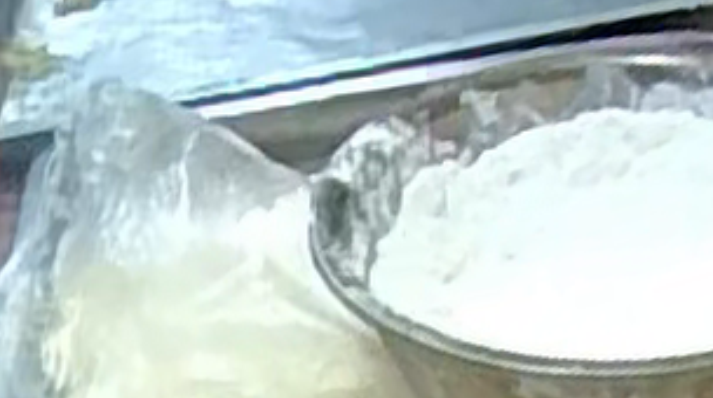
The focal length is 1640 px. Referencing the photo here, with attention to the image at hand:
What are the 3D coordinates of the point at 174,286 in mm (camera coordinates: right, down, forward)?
(-75, 36, 680)

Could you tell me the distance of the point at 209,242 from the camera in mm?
698

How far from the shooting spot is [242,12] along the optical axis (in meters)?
1.136

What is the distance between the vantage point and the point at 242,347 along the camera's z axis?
65.6 cm

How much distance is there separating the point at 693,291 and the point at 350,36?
534mm

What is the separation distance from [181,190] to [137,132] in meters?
0.084

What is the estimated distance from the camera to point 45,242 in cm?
76.0

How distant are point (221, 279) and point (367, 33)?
524 mm

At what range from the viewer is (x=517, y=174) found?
0.720 metres

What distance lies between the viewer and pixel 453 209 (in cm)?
71.1

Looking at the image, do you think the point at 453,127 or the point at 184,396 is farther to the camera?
the point at 453,127

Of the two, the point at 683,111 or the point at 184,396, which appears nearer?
the point at 184,396

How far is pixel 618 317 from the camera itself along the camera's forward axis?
27.21 inches

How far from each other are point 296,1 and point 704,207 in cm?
50.1

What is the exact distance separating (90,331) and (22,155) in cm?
23.2

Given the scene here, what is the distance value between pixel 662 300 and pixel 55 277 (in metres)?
0.262

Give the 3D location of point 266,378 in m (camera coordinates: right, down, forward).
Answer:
(-0.036, 0.071, 0.649)

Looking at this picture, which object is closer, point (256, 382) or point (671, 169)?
point (256, 382)

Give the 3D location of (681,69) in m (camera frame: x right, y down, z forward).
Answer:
(0.143, -0.057, 0.722)

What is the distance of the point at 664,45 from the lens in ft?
2.416

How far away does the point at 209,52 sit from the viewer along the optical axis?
1.132 m
